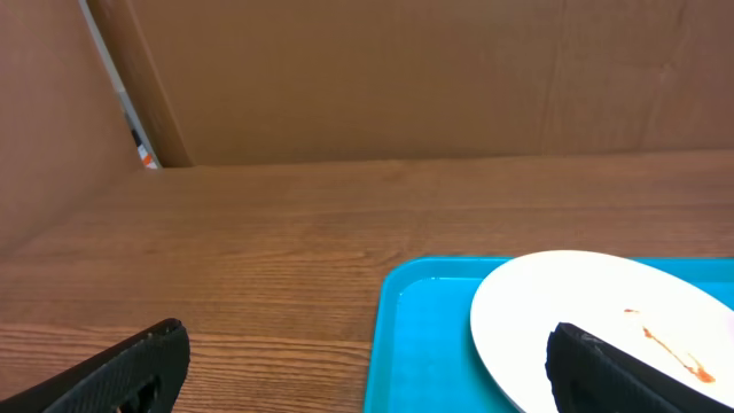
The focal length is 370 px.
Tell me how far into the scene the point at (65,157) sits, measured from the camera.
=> 56.9 cm
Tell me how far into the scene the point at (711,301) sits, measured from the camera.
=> 27.0 cm
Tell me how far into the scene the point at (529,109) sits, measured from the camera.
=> 55.2 cm
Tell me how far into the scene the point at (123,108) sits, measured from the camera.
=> 67.9 cm
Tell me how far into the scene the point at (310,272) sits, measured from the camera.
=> 38.5 cm
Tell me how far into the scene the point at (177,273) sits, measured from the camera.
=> 40.5 cm
